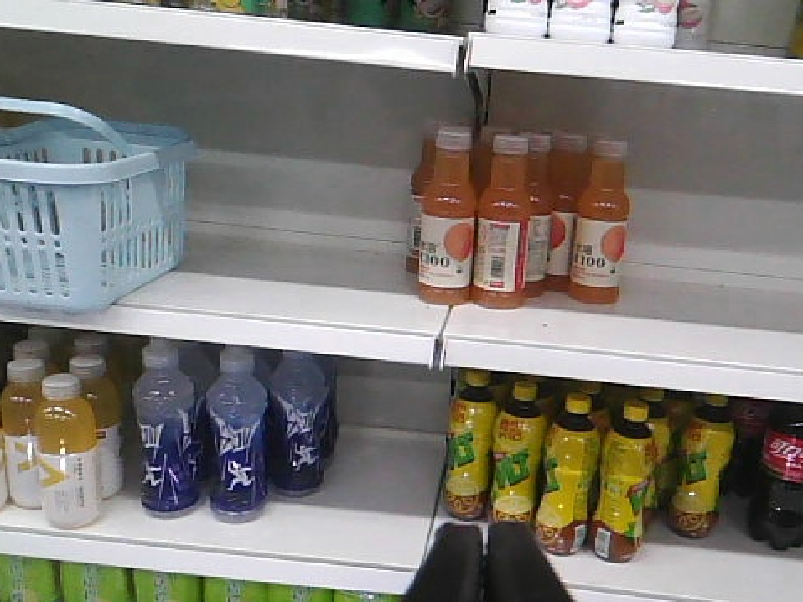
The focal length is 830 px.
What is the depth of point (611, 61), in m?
0.763
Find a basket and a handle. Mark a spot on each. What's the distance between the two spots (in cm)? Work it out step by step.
Basket: at (69, 202), depth ≈ 79.1 cm
Handle: at (2, 101), depth ≈ 76.8 cm
Difference in the image plane ≈ 10.1 cm
Depth difference = 79.1 − 76.8 = 2.3 cm
Straight-line distance = √(difference in the image plane² + depth difference²) = √(10.1² + 2.3²) = 10.4 cm
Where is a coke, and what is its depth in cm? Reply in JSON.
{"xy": [795, 456], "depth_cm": 104.6}
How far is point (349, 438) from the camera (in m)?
1.290
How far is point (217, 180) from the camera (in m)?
1.185
